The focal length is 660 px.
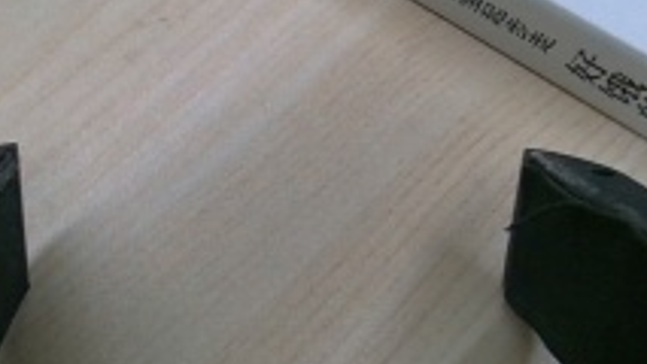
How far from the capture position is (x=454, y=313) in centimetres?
10.6

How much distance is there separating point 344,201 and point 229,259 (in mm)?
22

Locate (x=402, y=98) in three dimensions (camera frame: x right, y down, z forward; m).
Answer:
(0.014, -0.015, 0.123)

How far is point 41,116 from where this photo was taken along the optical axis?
109 millimetres

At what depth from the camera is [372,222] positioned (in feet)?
0.364

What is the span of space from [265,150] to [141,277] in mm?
31

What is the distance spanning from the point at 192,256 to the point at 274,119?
2.9 cm

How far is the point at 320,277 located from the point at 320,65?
41 mm

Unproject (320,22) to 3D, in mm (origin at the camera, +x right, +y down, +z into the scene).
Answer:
(-1, -31, 128)

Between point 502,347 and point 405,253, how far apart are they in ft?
0.064

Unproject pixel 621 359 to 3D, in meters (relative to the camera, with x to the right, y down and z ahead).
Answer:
(0.030, 0.018, 0.075)

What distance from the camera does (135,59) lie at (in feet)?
0.386

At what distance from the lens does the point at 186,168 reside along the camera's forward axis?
0.110 meters

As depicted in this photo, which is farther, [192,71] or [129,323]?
[192,71]

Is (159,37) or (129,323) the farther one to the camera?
(159,37)

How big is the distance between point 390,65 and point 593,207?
0.186 feet

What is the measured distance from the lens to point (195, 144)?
4.41 inches

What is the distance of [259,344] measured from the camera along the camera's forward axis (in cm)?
9.9

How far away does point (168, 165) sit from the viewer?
0.109 metres

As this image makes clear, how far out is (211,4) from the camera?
0.414 ft

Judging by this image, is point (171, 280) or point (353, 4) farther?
point (353, 4)
